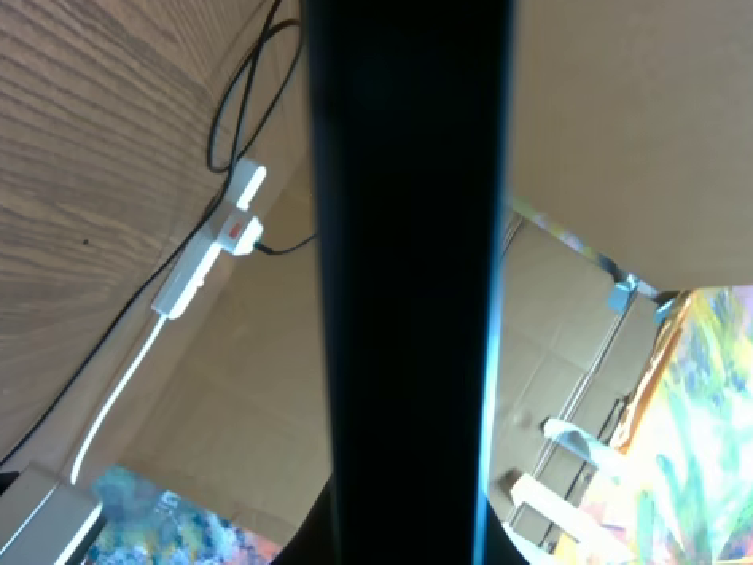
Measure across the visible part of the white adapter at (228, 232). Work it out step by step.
Physical size ≈ 20.5 cm
Edge pixels: (176, 318), (267, 170)
Size in the image = √((267 - 176)² + (318 - 170)²) = 174 px
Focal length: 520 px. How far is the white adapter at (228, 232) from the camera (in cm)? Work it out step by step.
Distance from the camera = focal length · physical size / size in the image = 520 · 20.5 / 174 = 61.3 cm
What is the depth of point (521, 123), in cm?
75.6
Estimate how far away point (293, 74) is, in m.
0.60
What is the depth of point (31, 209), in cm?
27.1
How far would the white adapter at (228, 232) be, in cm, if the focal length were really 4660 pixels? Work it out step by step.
Distance from the camera = focal length · physical size / size in the image = 4660 · 20.5 / 174 = 549.0 cm
